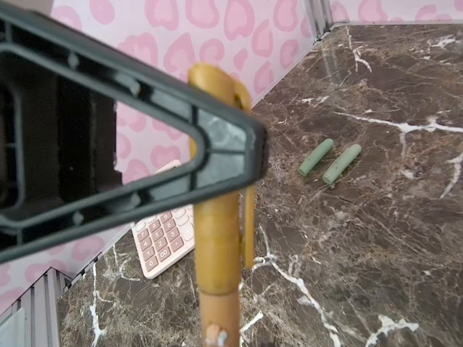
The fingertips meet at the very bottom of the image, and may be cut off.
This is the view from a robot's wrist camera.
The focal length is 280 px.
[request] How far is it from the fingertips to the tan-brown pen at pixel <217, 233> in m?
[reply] 0.043 m
